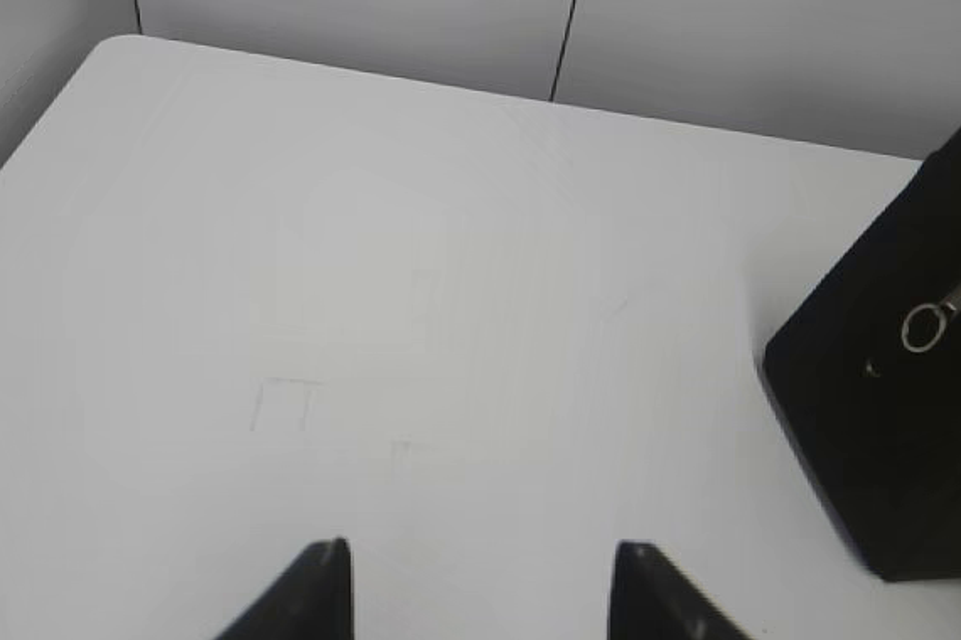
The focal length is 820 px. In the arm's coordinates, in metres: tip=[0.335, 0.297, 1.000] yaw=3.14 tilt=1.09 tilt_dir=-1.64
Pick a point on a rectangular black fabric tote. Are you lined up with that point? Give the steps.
Rectangular black fabric tote: at (887, 396)
Going straight down, the gripper lands: below the picture
Offset right in the picture: about 0.204 m
Offset up in the picture: about 0.189 m
Picture right, in the arm's axes = (cos(yaw), sin(yaw)) = (cos(3.14), sin(3.14)) = (-1.000, 0.002)
Picture up, in the arm's axes = (-sin(yaw), cos(yaw)) = (-0.002, -1.000)
Move = offset right * picture right + offset up * picture up = 0.204 * (-1.000, 0.002) + 0.189 * (-0.002, -1.000) = (-0.204, -0.189) m
Goal = tip + move = (0.335, 0.297) + (-0.204, -0.189) = (0.131, 0.108) m
Distance to move = sqrt((-0.204)^2 + (-0.189)^2) = 0.278 m
Lined up (within 0.02 m)? 0.278 >= 0.02, so no
